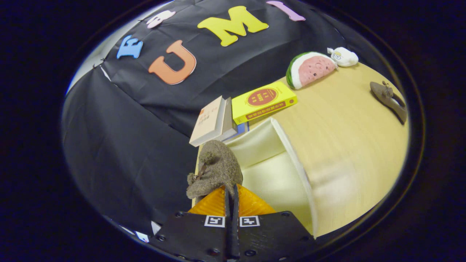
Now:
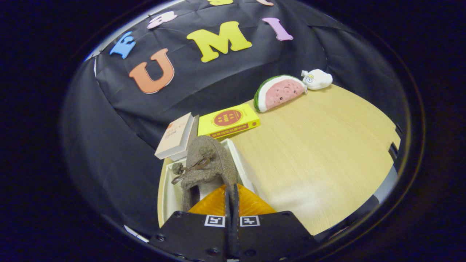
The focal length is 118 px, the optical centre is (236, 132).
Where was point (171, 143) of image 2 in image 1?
[205, 129]
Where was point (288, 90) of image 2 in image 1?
[321, 66]
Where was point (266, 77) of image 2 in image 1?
[295, 54]
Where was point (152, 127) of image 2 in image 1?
[184, 115]
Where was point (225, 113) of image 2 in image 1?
[259, 92]
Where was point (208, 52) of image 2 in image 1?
[226, 37]
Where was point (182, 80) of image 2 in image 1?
[207, 66]
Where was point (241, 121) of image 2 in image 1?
[277, 99]
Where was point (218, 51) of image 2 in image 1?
[236, 34]
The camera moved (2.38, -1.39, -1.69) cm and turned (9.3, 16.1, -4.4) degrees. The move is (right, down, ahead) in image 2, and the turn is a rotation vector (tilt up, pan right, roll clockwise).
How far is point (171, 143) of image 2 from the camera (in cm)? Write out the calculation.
In image 1: (205, 129)
Lens distortion: too large to triangulate
Depth by eye ≈ 43.1 cm
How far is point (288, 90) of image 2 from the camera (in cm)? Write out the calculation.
In image 1: (321, 66)
Lens distortion: too large to triangulate
Depth by eye ≈ 48.4 cm
